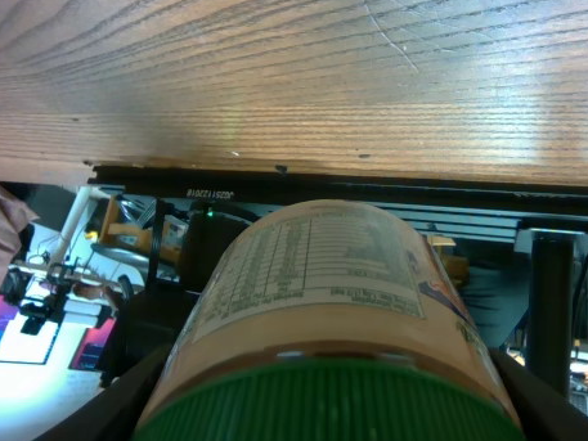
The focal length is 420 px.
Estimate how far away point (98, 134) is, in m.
0.324
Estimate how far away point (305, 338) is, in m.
0.064
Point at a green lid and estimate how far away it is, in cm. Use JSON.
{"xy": [310, 403], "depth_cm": 5.5}
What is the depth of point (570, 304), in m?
0.259
